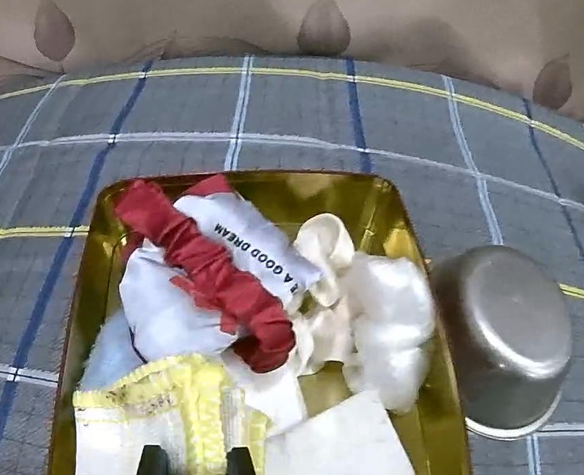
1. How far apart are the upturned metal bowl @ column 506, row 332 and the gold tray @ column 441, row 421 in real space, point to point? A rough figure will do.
That's roughly 0.06 m.
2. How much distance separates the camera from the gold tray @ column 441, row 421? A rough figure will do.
Roughly 0.18 m from the viewpoint.
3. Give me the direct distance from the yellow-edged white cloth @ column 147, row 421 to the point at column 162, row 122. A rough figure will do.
Best guess: 0.30 m.
